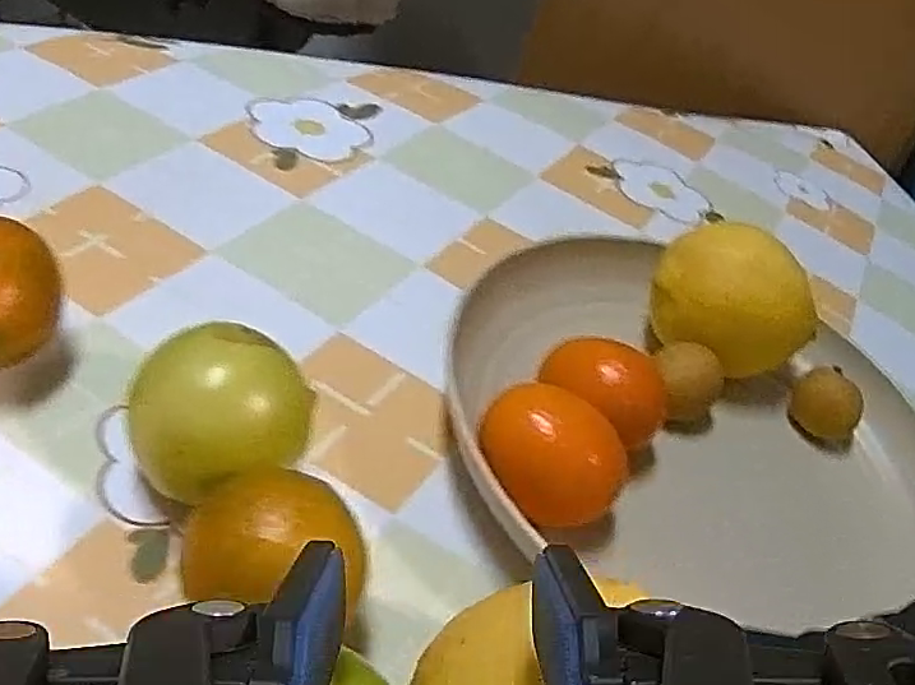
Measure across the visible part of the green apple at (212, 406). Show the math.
True size ≈ 4.5 cm
Edges: (130, 438), (301, 373)
Apparent size = √((301 − 130)² + (438 − 373)²) = 183 px
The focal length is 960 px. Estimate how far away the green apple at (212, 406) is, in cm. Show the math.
Depth = focal length × true size / apparent size = 960 × 4.5 / 183 = 23.6 cm
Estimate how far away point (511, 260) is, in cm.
32.7
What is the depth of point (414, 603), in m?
0.242
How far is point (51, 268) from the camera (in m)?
0.249
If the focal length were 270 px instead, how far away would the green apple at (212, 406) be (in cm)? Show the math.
Depth = focal length × true size / apparent size = 270 × 4.5 / 183 = 6.6 cm
